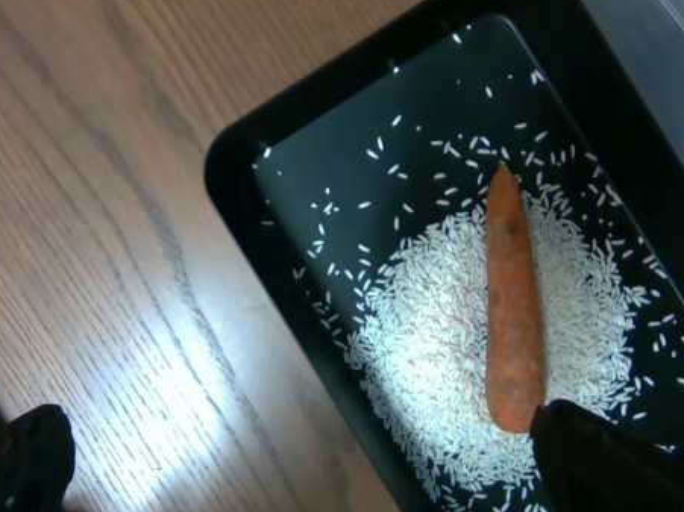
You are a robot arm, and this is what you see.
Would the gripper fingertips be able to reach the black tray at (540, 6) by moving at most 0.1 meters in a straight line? no
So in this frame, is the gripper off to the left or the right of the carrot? left
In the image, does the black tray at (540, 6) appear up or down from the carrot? up
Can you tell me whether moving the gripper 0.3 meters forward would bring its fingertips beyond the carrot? yes
